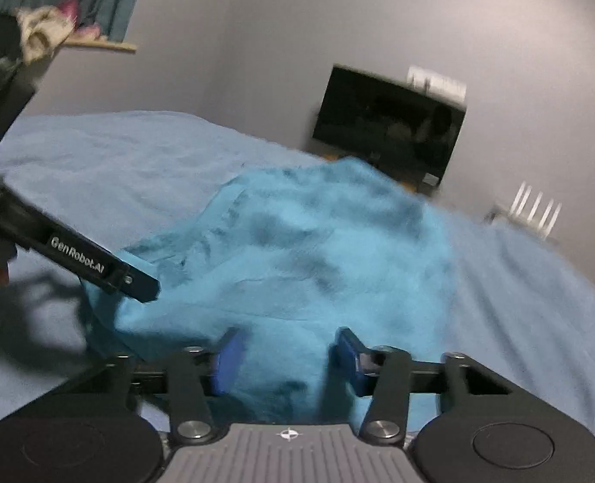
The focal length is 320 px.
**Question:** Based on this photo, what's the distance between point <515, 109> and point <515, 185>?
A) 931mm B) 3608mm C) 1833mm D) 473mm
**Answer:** D) 473mm

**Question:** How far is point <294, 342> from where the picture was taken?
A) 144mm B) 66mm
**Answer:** A) 144mm

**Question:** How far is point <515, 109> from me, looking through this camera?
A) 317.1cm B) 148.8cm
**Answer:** B) 148.8cm

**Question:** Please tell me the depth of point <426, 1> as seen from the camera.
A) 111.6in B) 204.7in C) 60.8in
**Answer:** C) 60.8in

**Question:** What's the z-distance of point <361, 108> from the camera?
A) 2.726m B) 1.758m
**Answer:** B) 1.758m

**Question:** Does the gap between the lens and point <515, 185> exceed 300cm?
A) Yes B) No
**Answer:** B) No

